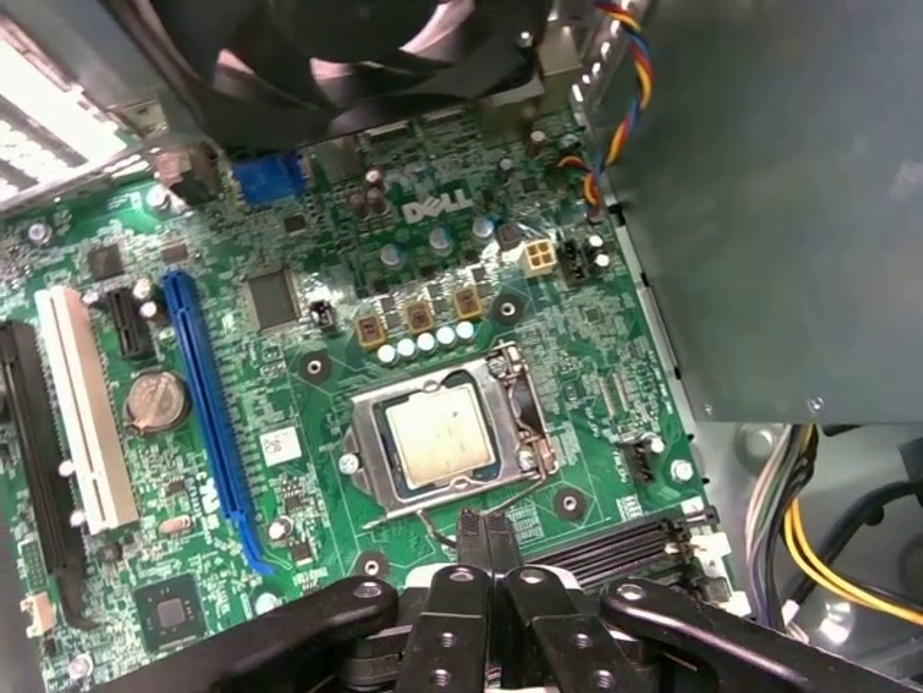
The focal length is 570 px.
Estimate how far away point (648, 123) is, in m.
0.193
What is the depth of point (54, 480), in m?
0.196
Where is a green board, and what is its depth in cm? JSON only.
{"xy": [329, 497], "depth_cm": 20.8}
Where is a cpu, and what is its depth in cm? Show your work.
Position in the image: (440, 438)
Endpoints: (396, 447), (483, 421)
Apparent size = √((483 − 396)² + (447 − 421)²) = 91 px
Physical size ≈ 3.2 cm
Distance from the camera = focal length × physical size / apparent size = 570 × 3.2 / 91 = 20.0 cm
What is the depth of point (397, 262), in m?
0.210
